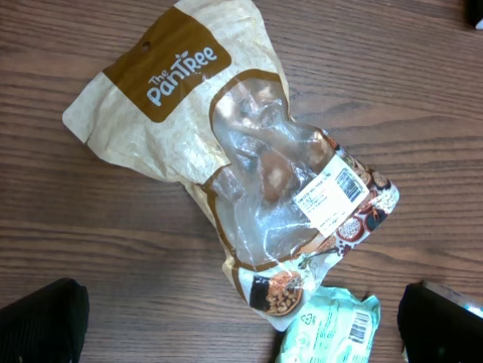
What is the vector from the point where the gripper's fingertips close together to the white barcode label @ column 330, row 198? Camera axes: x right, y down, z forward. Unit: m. (0.065, -0.022, 0.137)
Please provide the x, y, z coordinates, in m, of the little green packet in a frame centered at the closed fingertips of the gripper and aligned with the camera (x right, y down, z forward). (0.075, 0.080, 0.163)
